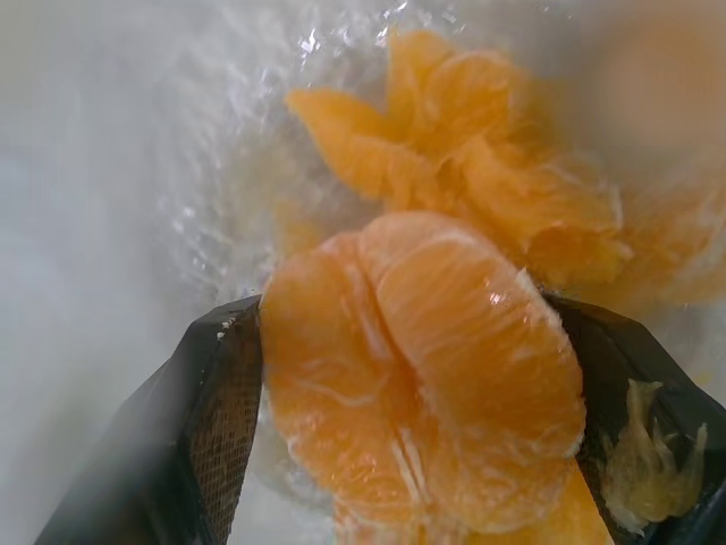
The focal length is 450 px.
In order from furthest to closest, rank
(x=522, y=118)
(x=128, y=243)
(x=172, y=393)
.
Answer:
(x=128, y=243) > (x=522, y=118) > (x=172, y=393)

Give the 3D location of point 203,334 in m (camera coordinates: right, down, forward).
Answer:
(-0.027, 0.010, 0.076)

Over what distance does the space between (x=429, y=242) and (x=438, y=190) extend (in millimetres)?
18

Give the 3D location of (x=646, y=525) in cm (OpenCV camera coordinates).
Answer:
(4.0, 3.6, 6.2)

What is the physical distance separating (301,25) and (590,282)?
0.093 m

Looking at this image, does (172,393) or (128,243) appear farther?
(128,243)

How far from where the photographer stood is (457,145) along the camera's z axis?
0.090 meters

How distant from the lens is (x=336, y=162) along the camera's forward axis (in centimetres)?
10.0

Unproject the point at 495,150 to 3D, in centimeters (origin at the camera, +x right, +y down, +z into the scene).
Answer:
(2.6, -2.4, 8.7)

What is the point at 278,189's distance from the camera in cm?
12.2

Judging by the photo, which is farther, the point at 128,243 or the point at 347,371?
the point at 128,243

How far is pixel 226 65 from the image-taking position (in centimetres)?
12.0

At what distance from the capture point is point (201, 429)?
0.062m

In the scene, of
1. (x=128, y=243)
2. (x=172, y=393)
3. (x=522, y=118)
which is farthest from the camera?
(x=128, y=243)

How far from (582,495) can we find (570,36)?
0.089m

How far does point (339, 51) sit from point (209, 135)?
0.044 meters

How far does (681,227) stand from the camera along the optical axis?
80 millimetres

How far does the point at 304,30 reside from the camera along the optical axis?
114 mm

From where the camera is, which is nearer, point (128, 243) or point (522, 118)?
point (522, 118)

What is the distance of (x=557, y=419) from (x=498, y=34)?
79 mm

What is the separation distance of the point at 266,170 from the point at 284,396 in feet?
0.207

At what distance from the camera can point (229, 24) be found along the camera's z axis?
0.385 feet

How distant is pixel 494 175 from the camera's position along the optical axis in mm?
86
